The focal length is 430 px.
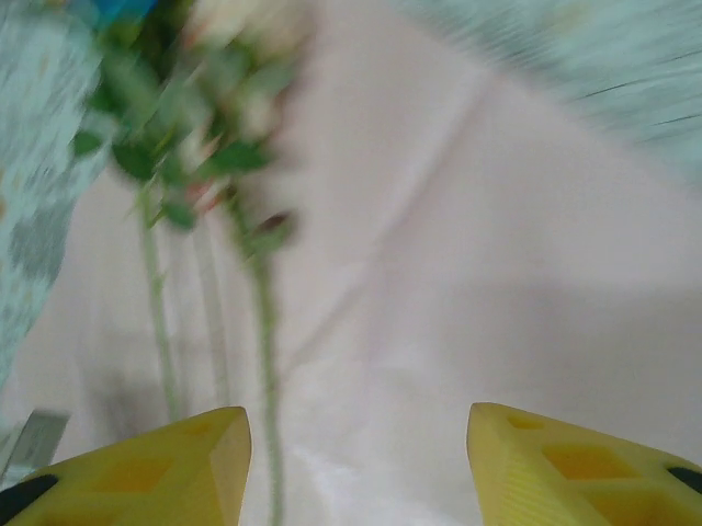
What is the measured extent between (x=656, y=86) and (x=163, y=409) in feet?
1.26

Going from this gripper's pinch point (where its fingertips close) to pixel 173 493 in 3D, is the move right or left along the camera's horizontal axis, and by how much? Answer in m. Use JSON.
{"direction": "left", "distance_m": 0.026}

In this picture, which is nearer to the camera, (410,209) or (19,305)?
(410,209)

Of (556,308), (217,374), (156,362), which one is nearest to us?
(556,308)

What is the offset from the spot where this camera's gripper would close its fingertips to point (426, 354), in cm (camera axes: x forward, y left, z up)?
(14.8, -3.9, -1.6)

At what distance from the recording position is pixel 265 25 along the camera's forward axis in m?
0.26

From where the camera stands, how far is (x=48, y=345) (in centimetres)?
42.9

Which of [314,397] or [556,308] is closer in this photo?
[556,308]

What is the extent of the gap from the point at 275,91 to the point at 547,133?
0.556ft

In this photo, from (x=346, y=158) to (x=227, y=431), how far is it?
0.704 ft

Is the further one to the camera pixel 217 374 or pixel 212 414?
pixel 217 374

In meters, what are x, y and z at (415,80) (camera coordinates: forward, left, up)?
(0.249, -0.036, 0.107)

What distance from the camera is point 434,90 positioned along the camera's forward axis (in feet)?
0.80

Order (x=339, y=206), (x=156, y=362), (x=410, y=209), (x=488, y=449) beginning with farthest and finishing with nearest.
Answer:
(x=156, y=362)
(x=339, y=206)
(x=410, y=209)
(x=488, y=449)

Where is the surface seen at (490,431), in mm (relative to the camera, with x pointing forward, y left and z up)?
(80, -26, -32)

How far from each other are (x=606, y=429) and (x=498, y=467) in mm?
158

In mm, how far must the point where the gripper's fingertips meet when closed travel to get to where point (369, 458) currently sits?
182

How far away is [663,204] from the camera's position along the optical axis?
191 mm

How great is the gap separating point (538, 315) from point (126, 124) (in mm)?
309

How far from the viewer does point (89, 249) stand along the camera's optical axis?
0.40 meters

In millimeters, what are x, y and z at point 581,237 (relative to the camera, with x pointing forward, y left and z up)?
(206, -110, 12)

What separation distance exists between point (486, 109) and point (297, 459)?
0.24m

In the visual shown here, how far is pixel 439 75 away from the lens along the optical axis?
9.55 inches

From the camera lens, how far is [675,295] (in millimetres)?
188

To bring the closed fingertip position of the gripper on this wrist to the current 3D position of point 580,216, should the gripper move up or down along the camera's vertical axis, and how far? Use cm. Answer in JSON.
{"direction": "up", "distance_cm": 5.8}

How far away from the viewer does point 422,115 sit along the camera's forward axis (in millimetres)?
246

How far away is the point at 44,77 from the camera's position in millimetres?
448
